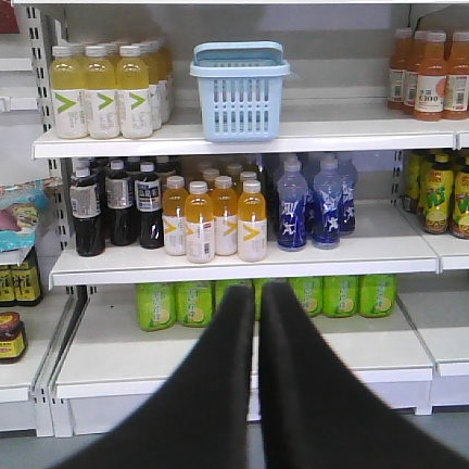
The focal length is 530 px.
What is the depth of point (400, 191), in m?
1.435
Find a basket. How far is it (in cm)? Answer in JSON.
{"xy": [240, 94], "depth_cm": 95.7}
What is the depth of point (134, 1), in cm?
100.6
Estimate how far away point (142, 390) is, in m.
1.250
